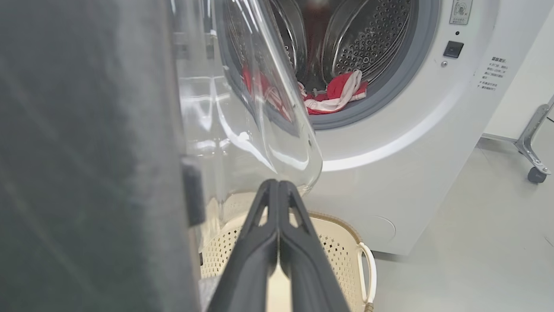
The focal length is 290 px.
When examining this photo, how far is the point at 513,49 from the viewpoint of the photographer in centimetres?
35.7

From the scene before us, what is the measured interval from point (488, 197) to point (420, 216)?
1.617ft

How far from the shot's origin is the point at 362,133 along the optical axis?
481 millimetres

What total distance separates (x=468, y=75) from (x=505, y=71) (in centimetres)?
4.5

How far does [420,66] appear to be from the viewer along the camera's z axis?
1.338ft

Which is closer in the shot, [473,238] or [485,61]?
[485,61]

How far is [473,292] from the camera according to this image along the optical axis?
1.997ft

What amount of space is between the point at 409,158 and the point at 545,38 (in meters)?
0.769

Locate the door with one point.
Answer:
(51, 139)

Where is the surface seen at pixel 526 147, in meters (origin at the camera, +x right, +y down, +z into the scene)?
(0.904, -0.031, 1.031)

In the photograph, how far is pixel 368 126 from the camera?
473mm

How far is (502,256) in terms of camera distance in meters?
0.697

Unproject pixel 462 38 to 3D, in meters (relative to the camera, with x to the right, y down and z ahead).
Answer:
(0.245, -0.155, 0.373)

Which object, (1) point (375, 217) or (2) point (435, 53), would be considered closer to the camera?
(2) point (435, 53)

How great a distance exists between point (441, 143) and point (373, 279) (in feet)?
0.756

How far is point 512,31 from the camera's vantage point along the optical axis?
0.345 metres

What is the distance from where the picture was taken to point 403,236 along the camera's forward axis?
0.592 metres

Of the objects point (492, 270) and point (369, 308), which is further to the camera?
point (492, 270)
